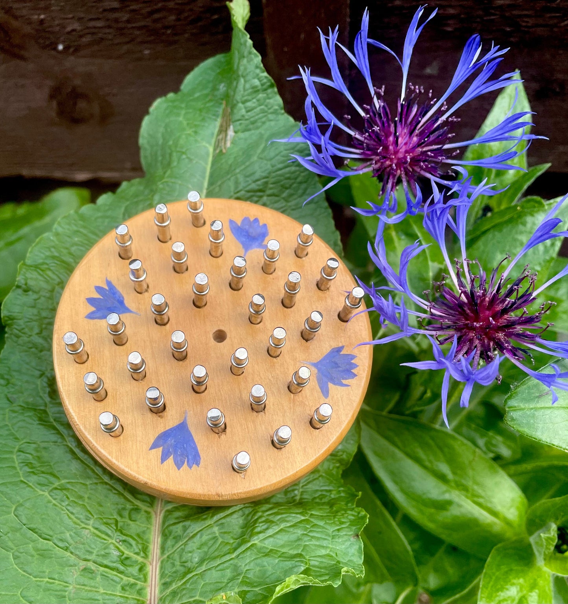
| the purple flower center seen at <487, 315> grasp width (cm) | 3.7 |
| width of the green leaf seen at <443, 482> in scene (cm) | 3.3 |
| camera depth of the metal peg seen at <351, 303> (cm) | 25.9 |
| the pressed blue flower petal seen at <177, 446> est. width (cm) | 1.5 |
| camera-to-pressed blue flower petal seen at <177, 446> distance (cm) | 24.6 |
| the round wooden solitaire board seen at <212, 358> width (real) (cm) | 9.7 |
